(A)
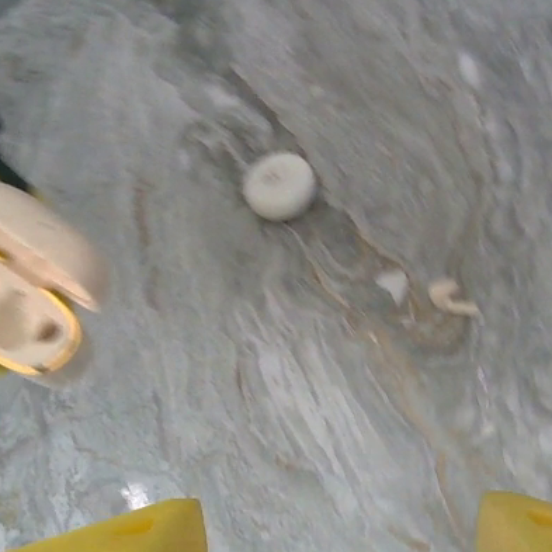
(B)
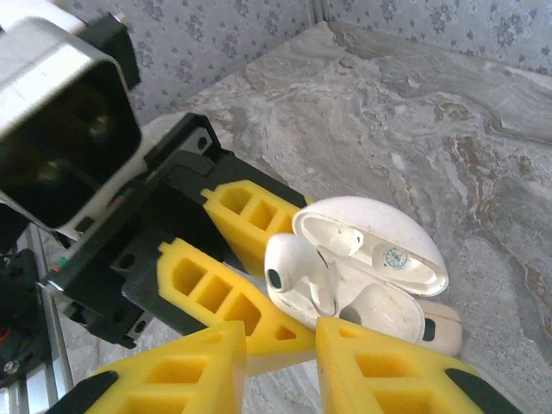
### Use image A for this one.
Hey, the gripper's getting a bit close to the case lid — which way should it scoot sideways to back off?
Right.

